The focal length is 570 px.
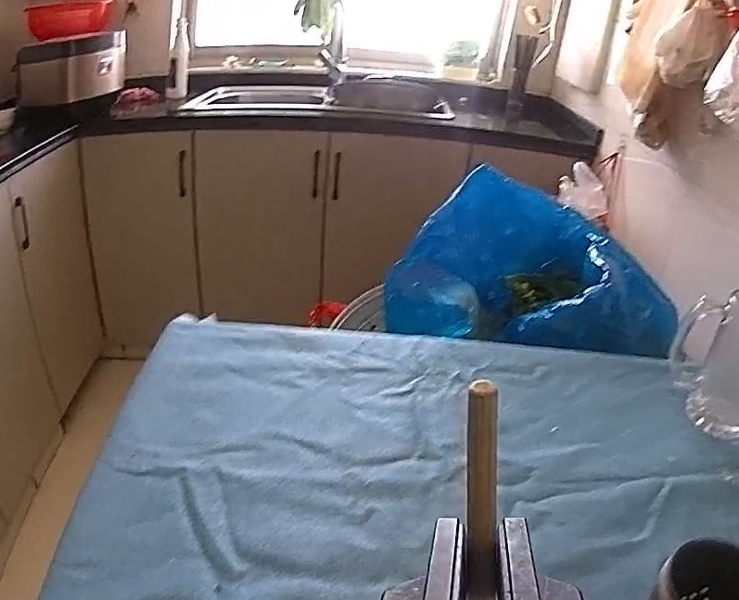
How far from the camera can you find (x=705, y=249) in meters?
0.886

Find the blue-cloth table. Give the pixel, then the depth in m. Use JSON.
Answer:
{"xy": [265, 491], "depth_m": 0.432}

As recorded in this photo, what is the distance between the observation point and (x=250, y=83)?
185.7 centimetres

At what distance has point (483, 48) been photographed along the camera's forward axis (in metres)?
1.883

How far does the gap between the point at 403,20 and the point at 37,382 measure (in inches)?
63.81

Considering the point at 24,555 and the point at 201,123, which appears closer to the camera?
the point at 24,555

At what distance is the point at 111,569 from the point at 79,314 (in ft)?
4.591

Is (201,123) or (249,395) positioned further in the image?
(201,123)

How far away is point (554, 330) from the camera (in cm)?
69.1

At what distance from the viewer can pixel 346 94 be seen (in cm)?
154.6

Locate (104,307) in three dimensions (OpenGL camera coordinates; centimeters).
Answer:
(-85.6, 0.4, -169.3)

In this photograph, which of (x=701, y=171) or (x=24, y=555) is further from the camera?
(x=24, y=555)

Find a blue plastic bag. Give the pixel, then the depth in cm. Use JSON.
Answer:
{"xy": [525, 278], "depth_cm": 91.6}

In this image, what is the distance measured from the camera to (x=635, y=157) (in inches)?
46.82

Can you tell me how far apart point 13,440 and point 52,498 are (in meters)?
0.199

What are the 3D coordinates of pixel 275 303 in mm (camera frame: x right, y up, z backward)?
(-278, -6, -1678)

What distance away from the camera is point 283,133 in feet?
4.728

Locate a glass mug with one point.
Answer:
[738,362]

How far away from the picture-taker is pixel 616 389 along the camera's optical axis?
0.585 meters

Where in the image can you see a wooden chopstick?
[483,454]

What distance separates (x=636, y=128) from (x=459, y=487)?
2.985 feet
